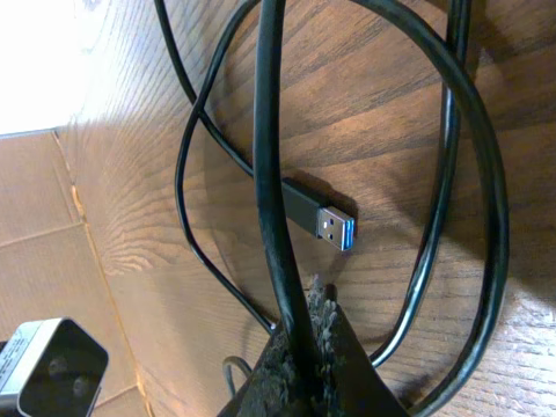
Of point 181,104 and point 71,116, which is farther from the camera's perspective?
point 71,116

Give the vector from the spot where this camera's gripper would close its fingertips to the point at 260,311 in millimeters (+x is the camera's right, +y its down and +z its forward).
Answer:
(-17, 24, 121)

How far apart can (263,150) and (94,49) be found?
0.374m

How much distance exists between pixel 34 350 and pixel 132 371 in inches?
31.21

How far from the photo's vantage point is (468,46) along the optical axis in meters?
0.081

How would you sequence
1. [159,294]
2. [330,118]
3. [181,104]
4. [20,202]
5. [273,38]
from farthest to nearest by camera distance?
[20,202] > [159,294] > [181,104] > [330,118] > [273,38]

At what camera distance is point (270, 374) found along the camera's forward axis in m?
0.067

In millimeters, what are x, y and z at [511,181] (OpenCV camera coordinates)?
(53, -6, 81)

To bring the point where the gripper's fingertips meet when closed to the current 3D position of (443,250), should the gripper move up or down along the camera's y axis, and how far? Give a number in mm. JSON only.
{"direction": "up", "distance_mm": 23}

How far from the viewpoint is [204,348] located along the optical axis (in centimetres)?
33.3

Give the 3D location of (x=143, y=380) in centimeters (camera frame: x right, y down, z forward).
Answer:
(-27.5, 35.3, 79.0)

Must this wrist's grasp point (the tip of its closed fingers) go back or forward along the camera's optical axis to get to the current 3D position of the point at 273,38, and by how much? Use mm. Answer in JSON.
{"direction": "back", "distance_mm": 25}

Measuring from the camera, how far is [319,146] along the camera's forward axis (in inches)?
5.28

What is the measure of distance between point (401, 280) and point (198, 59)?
0.488 feet

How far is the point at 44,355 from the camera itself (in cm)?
16.7

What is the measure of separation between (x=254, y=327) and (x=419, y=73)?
178mm

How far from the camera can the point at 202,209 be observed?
0.247 meters

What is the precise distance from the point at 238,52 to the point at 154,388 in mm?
671

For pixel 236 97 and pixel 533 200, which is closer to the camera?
pixel 533 200

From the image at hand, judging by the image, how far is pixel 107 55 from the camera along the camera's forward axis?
341 millimetres

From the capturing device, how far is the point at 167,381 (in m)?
0.537

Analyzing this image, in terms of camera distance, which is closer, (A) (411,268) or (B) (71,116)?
(A) (411,268)

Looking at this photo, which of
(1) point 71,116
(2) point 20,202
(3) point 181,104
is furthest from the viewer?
(2) point 20,202

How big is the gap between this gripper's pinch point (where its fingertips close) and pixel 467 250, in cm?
4.9

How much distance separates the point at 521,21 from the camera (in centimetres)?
7.1

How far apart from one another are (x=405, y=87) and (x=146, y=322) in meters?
0.541

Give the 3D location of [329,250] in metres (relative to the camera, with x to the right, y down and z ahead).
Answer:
(0.020, 0.016, 0.145)
